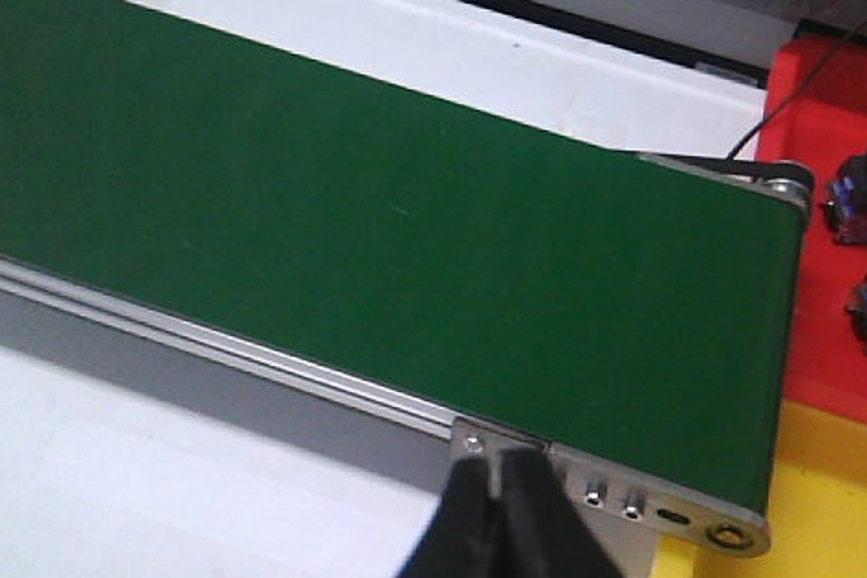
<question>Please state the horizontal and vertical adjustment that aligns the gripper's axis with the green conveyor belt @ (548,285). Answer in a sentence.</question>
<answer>You'd move 0.017 m to the right and 0.057 m down.</answer>
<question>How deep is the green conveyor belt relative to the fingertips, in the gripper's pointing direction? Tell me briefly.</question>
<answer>Around 0.234 m forward.</answer>
